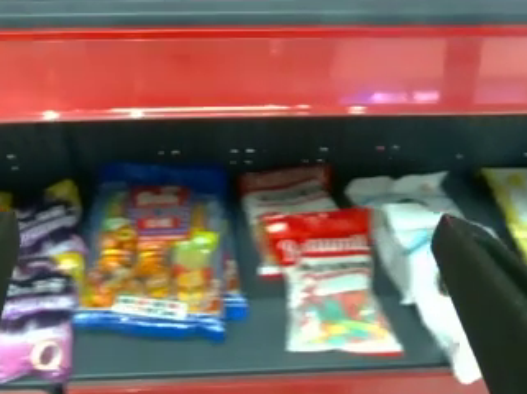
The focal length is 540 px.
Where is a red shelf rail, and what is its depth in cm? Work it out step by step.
Position in the image: (53, 74)
Edges: (312, 26), (314, 113)
Apparent size = sqrt((314 - 312)^2 + (113 - 26)^2) = 87 px
Real size: about 3.8 cm
Depth = focal length * real size / apparent size = 540 * 3.8 / 87 = 23.6 cm
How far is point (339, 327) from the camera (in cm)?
57.8
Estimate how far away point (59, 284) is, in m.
0.61
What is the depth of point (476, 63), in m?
0.24
